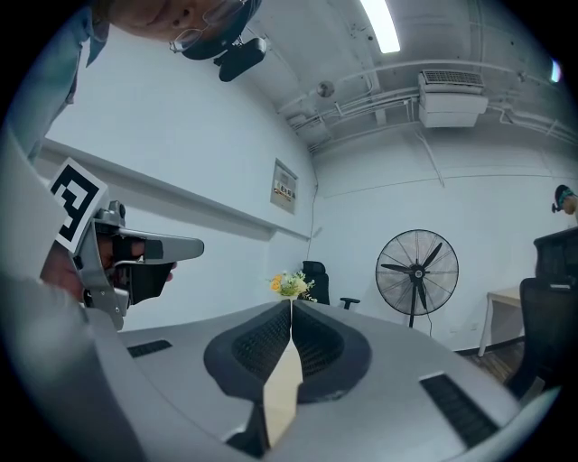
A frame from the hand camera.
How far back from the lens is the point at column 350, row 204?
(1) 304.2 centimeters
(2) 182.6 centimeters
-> 2
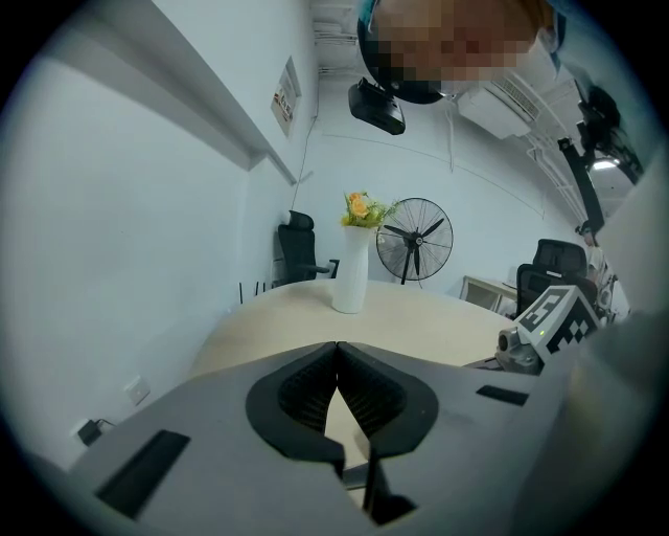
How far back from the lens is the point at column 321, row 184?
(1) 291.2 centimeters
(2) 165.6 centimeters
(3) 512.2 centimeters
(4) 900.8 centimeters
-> 2
